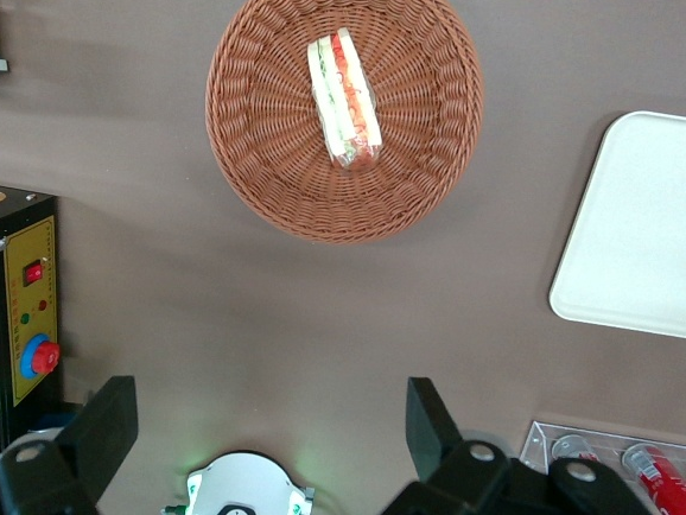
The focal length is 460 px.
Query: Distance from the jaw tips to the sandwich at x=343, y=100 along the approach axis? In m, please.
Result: 0.304 m
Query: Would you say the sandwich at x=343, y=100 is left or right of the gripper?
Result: Right
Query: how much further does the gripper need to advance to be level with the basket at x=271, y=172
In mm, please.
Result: 406 mm
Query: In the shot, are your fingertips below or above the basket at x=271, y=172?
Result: Below
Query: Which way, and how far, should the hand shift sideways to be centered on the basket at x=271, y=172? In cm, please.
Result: Left by 3.1 cm
